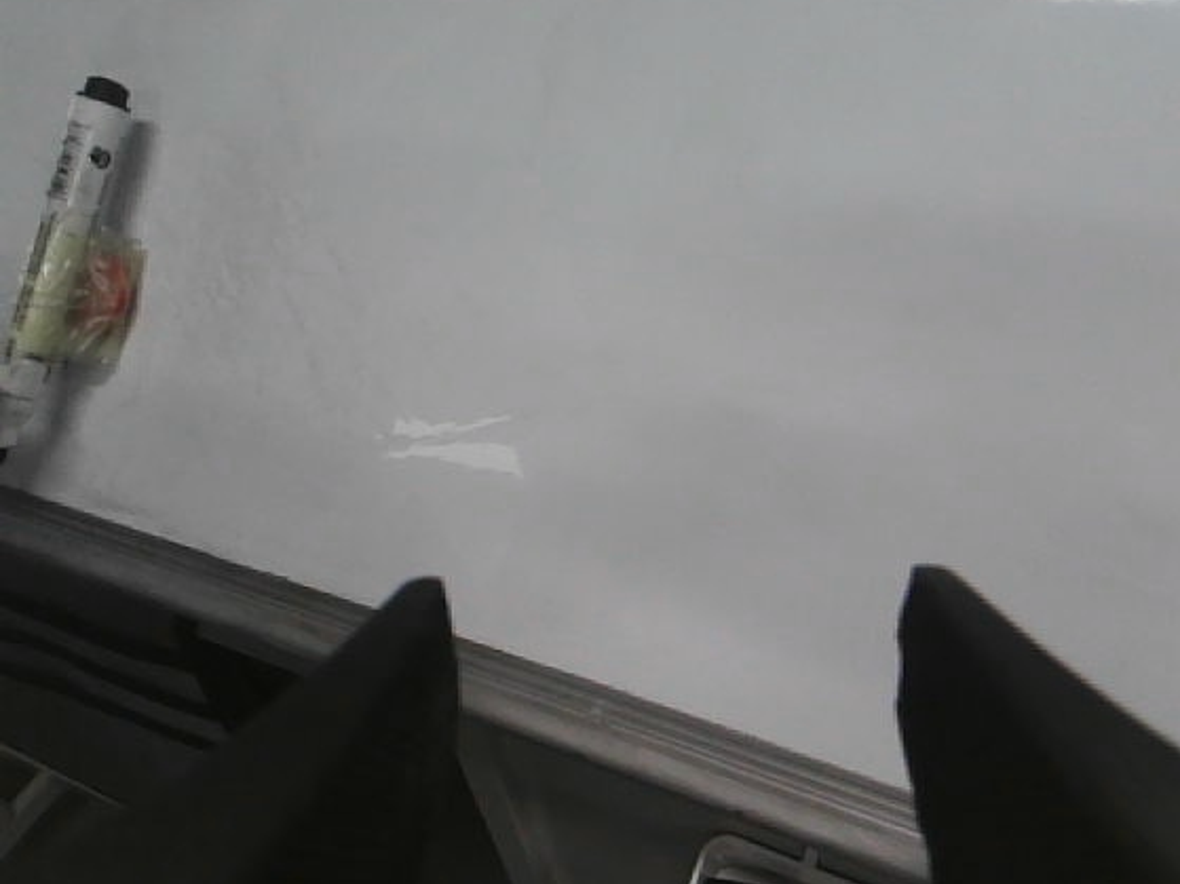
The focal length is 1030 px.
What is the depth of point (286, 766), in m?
0.077
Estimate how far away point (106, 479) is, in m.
0.349
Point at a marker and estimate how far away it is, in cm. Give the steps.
Position in the image: (100, 117)
Edges: (7, 449), (110, 81)
Apparent size = √((110 - 7)² + (449 - 81)²) = 382 px
Actual size ≈ 13.1 cm
Depth = focal length · actual size / apparent size = 1030 · 13.1 / 382 = 35.3 cm
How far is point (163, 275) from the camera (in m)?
0.346
